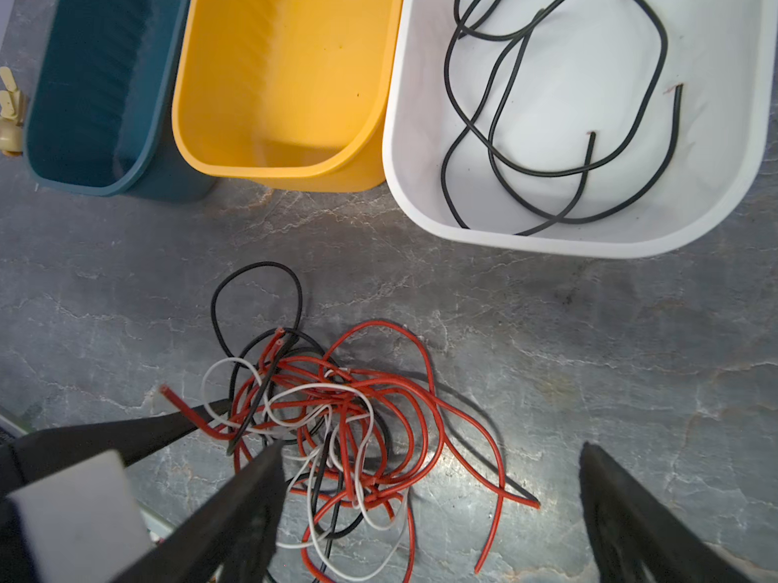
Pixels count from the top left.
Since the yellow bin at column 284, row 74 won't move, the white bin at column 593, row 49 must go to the left in the image to meet it.
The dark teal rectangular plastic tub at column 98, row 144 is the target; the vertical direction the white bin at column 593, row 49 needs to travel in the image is down.
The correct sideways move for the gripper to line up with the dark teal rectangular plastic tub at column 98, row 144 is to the left.
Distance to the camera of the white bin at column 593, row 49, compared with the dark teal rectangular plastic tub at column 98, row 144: closer.
